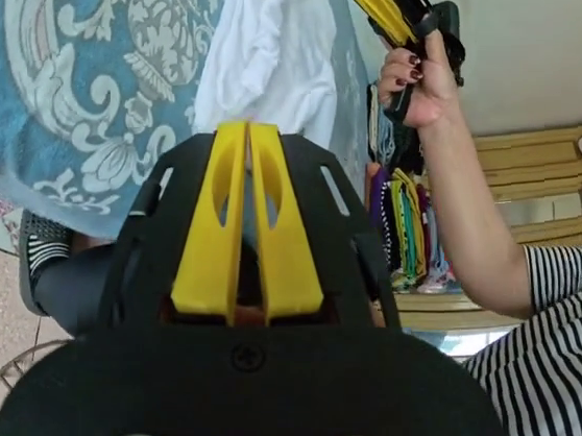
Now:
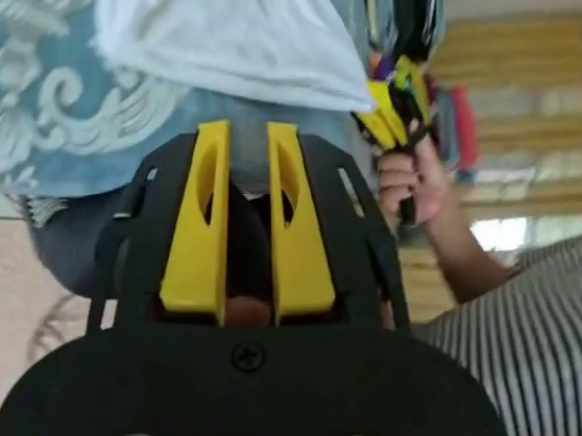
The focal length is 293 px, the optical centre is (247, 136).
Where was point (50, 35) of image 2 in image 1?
[163, 99]
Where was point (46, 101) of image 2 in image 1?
[151, 147]
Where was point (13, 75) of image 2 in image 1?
[135, 120]
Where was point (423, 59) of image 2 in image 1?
[417, 173]
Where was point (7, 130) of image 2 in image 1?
[117, 160]
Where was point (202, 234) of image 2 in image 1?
moved
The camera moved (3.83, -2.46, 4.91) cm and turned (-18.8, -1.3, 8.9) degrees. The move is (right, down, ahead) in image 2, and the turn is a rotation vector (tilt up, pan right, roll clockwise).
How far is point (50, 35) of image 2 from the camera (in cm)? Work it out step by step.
In image 1: (163, 99)
Lens distortion: too large to triangulate
Estimated depth ≈ 11.9 cm
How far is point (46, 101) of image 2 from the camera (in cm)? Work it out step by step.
In image 1: (151, 147)
Lens distortion: too large to triangulate
Estimated depth ≈ 11.9 cm
